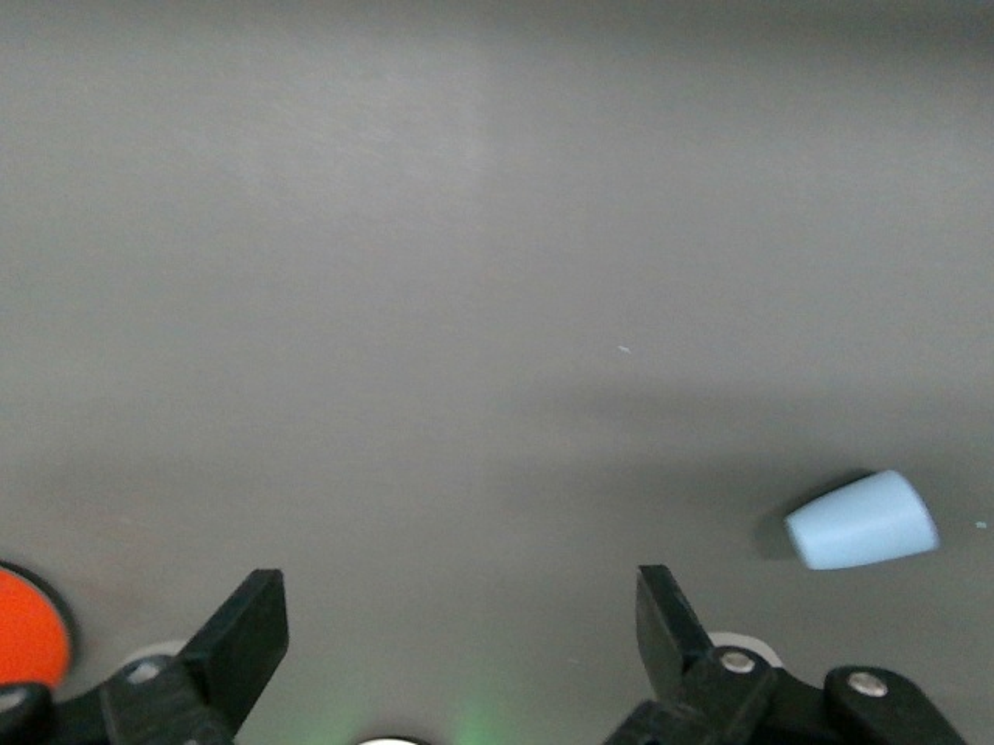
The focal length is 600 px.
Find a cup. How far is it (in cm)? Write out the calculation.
Position in the image: (862, 520)
Edge pixels: (850, 483), (869, 563)
Size in the image = sqrt((869 - 850)^2 + (563 - 483)^2) = 82 px
Real size: about 7.5 cm
Distance = focal length * real size / size in the image = 600 * 7.5 / 82 = 54.9 cm
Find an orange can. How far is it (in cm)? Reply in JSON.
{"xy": [30, 624], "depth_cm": 64.5}
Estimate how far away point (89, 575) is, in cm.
64.8
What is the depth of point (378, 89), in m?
0.53
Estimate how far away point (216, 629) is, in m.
0.12
